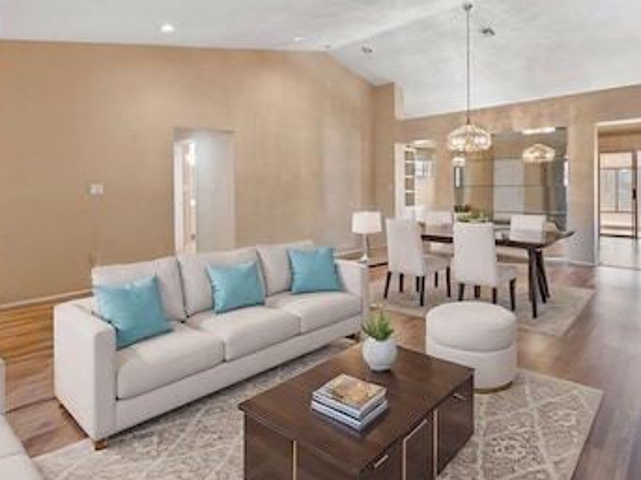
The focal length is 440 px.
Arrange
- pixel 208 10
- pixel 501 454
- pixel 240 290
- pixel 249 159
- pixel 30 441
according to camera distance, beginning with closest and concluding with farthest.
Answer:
pixel 501 454
pixel 30 441
pixel 240 290
pixel 208 10
pixel 249 159

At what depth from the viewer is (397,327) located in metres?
4.31

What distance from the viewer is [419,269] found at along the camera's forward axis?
4889 millimetres

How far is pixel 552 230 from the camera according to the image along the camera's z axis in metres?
5.23

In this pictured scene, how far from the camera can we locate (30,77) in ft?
17.1

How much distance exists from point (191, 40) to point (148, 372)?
15.0ft

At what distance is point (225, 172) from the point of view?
6.97 metres

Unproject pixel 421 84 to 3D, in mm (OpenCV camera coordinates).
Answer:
(1916, -2907, 7799)

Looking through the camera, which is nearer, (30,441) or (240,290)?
(30,441)

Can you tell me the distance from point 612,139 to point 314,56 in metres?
7.12

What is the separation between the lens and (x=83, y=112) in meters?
5.54

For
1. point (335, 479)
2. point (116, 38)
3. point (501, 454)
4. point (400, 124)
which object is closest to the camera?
point (335, 479)

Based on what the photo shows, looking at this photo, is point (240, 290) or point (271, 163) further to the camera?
point (271, 163)

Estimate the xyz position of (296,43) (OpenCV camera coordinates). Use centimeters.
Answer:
(-32, -297, 646)

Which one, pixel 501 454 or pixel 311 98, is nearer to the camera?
pixel 501 454

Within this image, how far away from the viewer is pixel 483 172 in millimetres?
8158

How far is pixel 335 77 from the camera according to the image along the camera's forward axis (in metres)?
7.94

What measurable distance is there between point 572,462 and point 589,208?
5657 mm

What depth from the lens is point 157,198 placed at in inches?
244

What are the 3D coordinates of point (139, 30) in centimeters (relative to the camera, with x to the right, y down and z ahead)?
(-199, -238, 507)

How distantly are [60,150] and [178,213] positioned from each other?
340 cm

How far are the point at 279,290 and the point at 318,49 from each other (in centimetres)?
487

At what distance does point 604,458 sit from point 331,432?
4.78 ft
